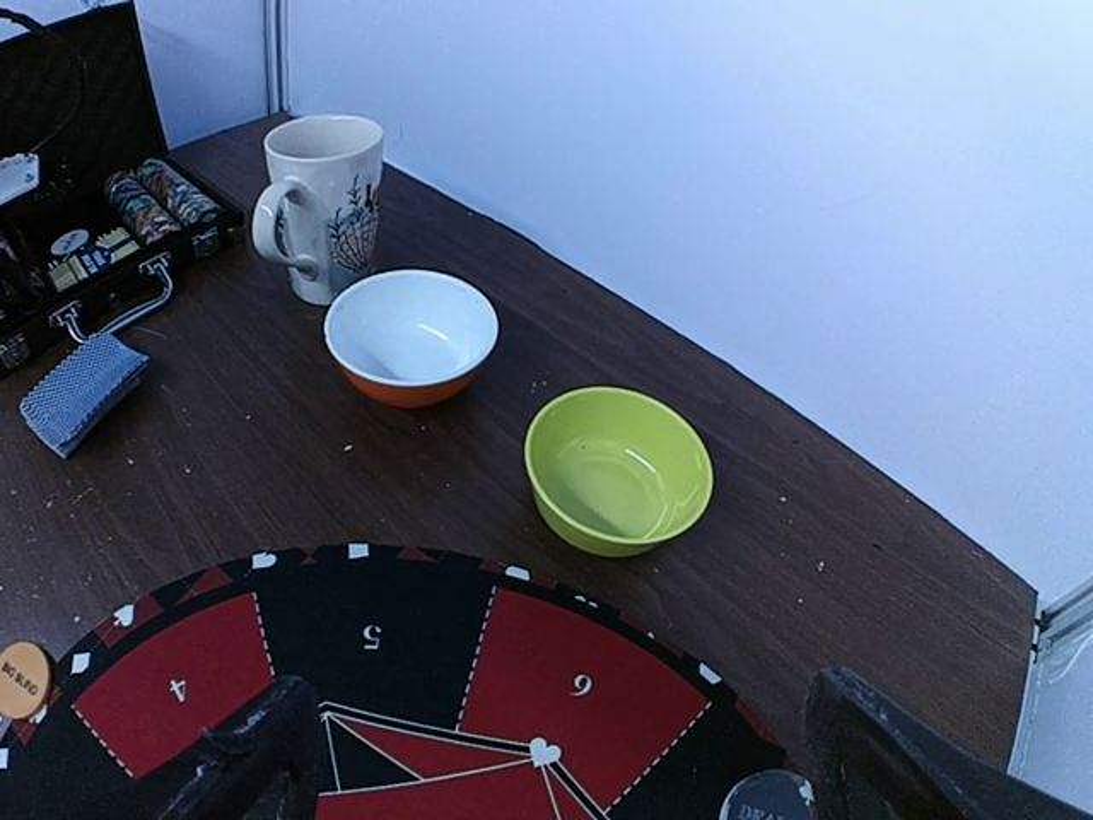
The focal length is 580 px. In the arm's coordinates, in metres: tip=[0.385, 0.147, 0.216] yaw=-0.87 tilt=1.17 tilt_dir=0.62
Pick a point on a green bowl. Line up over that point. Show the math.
Green bowl: at (620, 470)
Where the gripper would land: (488, 800)
Offset right in the picture ≈ 0.077 m
Offset up in the picture ≈ 0.205 m
Picture right, in the arm's axes = (cos(yaw), sin(yaw)) = (cos(-0.87), sin(-0.87)) = (0.645, -0.764)
Picture up, in the arm's axes = (-sin(yaw), cos(yaw)) = (0.764, 0.645)
Move = offset right * picture right + offset up * picture up = 0.077 * (0.645, -0.764) + 0.205 * (0.764, 0.645) = (0.206, 0.073) m
New position = tip + move = (0.385, 0.147) + (0.206, 0.073) = (0.591, 0.220) m
Length of the move = sqrt(0.206^2 + 0.073^2) = 0.219 m
Lined up before moving (within 0.02 m)? 0.219 >= 0.02, so no
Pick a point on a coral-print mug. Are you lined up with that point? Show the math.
Coral-print mug: at (316, 217)
Where the gripper would land: (488, 800)
Offset right in the picture ≈ -0.155 m
Offset up in the picture ≈ 0.343 m
Picture right, in the arm's axes = (cos(yaw), sin(yaw)) = (cos(-0.87), sin(-0.87)) = (0.645, -0.764)
Picture up, in the arm's axes = (-sin(yaw), cos(yaw)) = (0.764, 0.645)
Move = offset right * picture right + offset up * picture up = -0.155 * (0.645, -0.764) + 0.343 * (0.764, 0.645) = (0.162, 0.340) m
New position = tip + move = (0.385, 0.147) + (0.162, 0.340) = (0.547, 0.487) m
Length of the move = sqrt(0.162^2 + 0.340^2) = 0.377 m
Lined up (within 0.02 m)? 0.377 >= 0.02, so no
